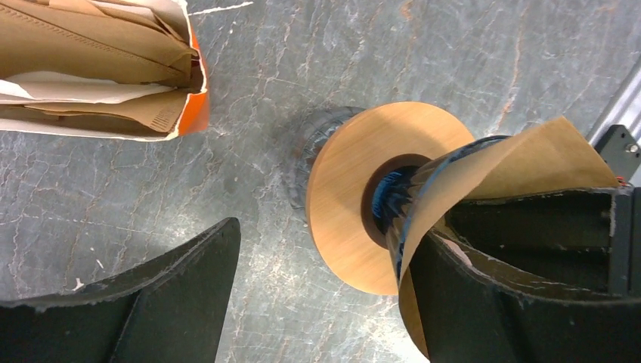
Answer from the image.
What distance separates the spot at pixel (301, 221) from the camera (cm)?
Estimated at 29.4 centimetres.
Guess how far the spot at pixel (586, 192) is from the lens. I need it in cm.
It's roughly 11.8 centimetres from the lens.
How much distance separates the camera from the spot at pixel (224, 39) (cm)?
It's about 24.8 centimetres away.
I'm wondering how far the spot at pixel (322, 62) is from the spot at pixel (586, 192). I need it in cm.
roughly 21.2 centimetres
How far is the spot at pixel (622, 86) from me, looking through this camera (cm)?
38.4 centimetres, roughly.
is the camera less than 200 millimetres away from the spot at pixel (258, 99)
no
